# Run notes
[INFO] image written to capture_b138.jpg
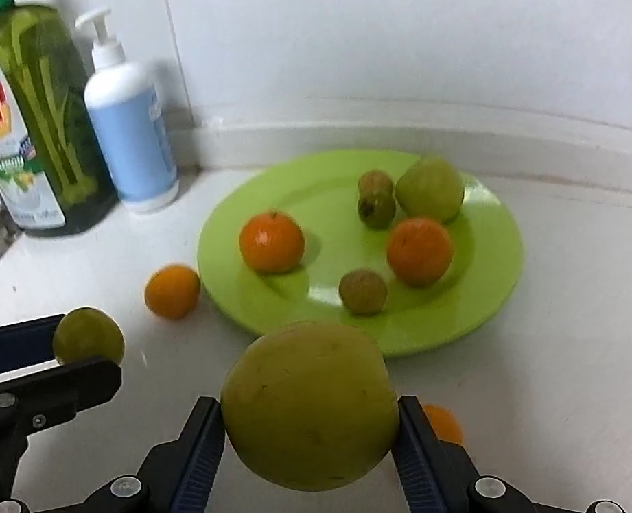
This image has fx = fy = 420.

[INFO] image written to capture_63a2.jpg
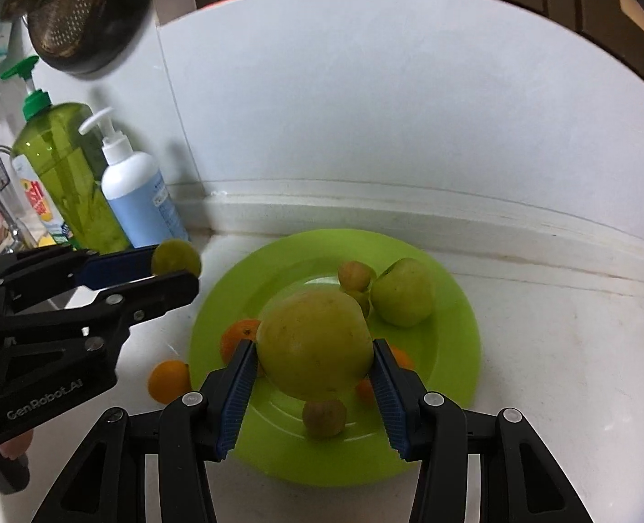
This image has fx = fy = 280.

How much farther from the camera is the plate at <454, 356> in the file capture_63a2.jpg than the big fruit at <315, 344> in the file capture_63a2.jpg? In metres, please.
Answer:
0.080 m.
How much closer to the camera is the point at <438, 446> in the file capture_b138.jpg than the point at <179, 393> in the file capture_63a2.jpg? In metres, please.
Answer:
0.079 m.
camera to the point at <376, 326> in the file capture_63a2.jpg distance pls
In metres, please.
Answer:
0.214 m.
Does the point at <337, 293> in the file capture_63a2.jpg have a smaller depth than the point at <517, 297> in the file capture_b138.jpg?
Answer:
Yes.
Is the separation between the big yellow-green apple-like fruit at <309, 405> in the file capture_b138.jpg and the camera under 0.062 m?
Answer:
No.
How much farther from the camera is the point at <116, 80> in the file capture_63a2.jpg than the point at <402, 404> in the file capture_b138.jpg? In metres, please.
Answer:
0.086 m.
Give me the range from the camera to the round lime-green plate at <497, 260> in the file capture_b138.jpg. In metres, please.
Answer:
0.252 m.
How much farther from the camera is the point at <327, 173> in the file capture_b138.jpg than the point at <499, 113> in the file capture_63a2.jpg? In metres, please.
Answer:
0.180 m.
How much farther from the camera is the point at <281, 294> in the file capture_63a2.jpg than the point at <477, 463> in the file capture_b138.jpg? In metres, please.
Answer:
0.070 m.
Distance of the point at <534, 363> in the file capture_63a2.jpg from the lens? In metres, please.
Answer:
0.176 m.
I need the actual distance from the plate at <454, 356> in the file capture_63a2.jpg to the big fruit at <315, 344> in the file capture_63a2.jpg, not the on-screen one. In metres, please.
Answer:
0.131 m.
